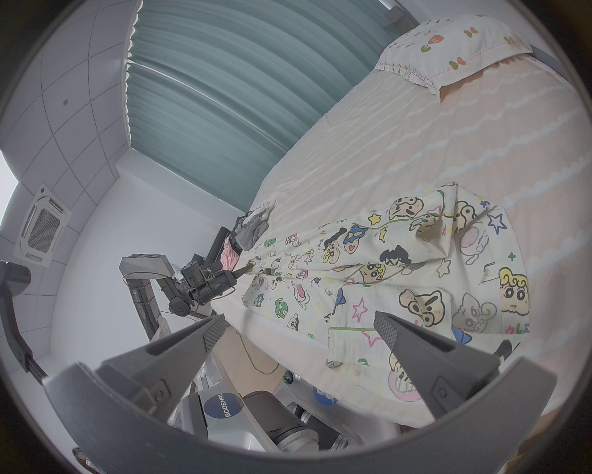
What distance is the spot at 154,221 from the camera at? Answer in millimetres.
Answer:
2060 mm
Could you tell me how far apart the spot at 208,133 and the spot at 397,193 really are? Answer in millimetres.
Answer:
2184 mm
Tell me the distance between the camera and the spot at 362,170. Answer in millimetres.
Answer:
341 mm
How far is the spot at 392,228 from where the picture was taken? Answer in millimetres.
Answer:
182 mm
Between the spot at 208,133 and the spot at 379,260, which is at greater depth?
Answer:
the spot at 208,133
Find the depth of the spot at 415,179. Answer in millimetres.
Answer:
213 mm
